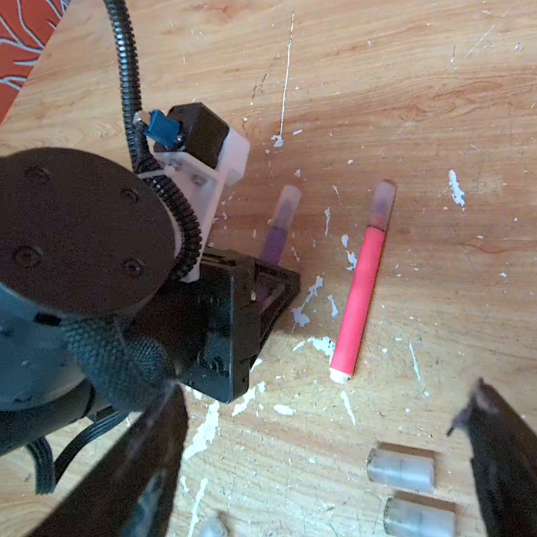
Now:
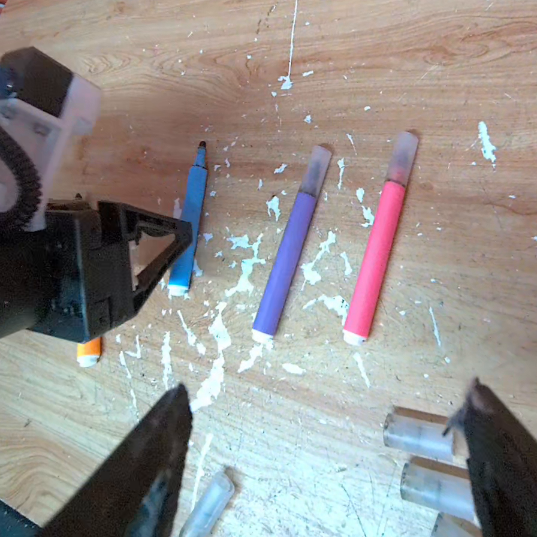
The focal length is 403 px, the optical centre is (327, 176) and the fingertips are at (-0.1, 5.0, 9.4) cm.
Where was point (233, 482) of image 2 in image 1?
[226, 527]
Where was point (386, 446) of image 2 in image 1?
[371, 482]
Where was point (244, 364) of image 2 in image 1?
[238, 407]
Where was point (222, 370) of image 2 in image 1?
[217, 414]
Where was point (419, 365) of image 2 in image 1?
[401, 400]
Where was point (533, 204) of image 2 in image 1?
[499, 243]
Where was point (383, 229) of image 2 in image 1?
[365, 272]
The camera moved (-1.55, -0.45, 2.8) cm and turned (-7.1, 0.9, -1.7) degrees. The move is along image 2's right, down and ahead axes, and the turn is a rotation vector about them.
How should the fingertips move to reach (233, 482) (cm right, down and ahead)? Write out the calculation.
Same point in image 1: (226, 527)
Lens distortion: small
Corrected for the turn = (226, 527) rotated by (7.1, -0.9, 1.7) degrees = (220, 446)
Shift in y = 446 − 482 = -36 px
Pixels from centre = 446 − 176 = 270 px
Depth = (focal length × move down − pixels from centre × move ahead) / shift = (403 × (-0.45) − 270 × 2.8) / (-36) = (-181.35 − 756) / (-36) = -937.35 / (-36) = 26.0 cm
Right of the camera ≈ -6.0 cm
Down from the camera ≈ 18.5 cm
Offset = (right, down, depth) − fingertips = (-6.0, 18.5, 26.0) − (-0.1, 5.0, 9.4) = (-5.9, 13.5, 16.6) cm
Is that point where the fingertips would close? no
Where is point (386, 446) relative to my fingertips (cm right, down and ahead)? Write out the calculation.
Same point in image 1: (371, 482)
Lens distortion: small
Corrected for the turn = (371, 482) rotated by (7.1, -0.9, 1.7) degrees = (354, 410)
Shift in y = 410 − 446 = -36 px
Pixels from centre = 410 − 176 = 234 px
Depth = (focal length × move down − pixels from centre × move ahead) / shift = (403 × (-0.45) − 234 × 2.8) / (-36) = (-181.35 − 655.2) / (-36) = -836.55 / (-36) = 23.2 cm
Right of the camera ≈ 3.4 cm
Down from the camera ≈ 14.6 cm
Offset = (right, down, depth) − fingertips = (3.4, 14.6, 23.2) − (-0.1, 5.0, 9.4) = (3.5, 9.6, 13.8) cm
Is that point where the fingertips would close? no
